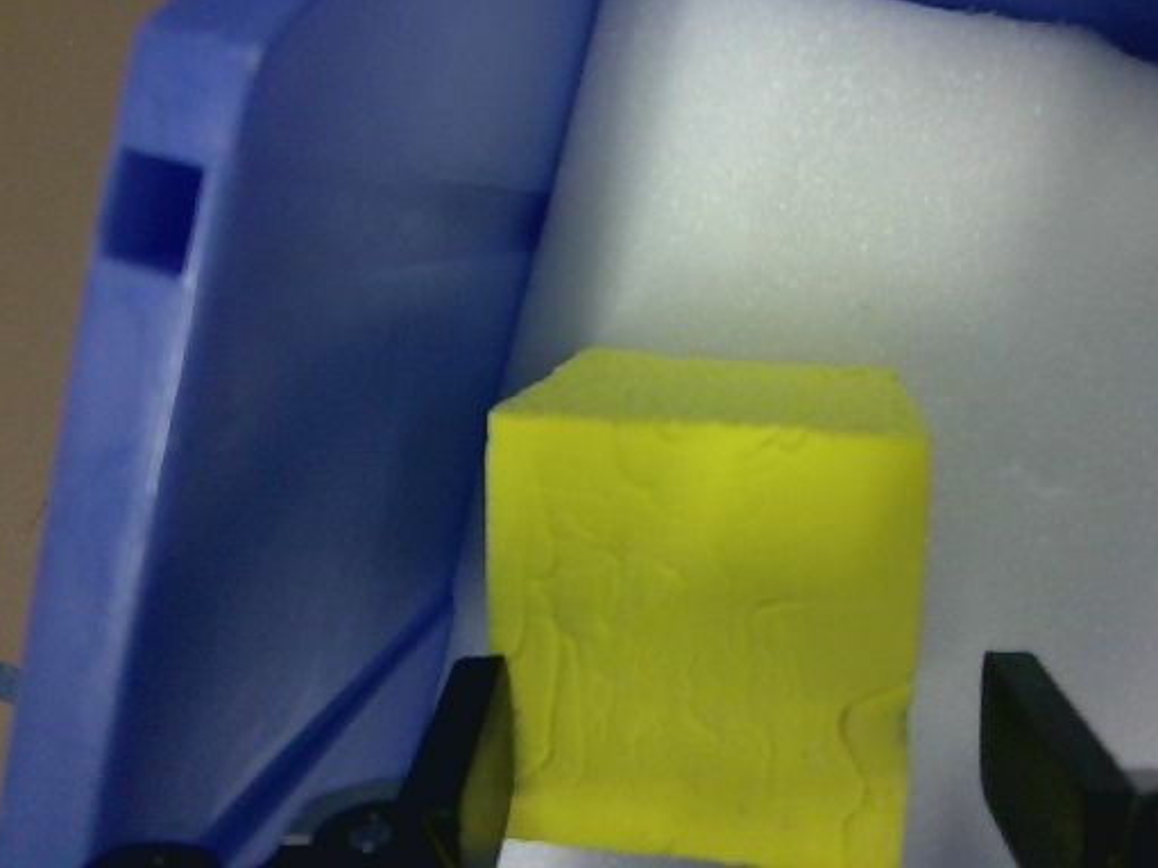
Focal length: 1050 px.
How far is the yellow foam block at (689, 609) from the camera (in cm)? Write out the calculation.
True size ~ 5.7 cm
Edges: (489, 595), (916, 625)
Size in pixels = sqrt((916 - 489)**2 + (625 - 595)**2) = 428 px
Depth = focal length * true size / size in pixels = 1050 * 5.7 / 428 = 14.0 cm
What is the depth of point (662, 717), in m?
0.142
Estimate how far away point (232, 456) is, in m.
0.110
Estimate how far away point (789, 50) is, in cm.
18.6
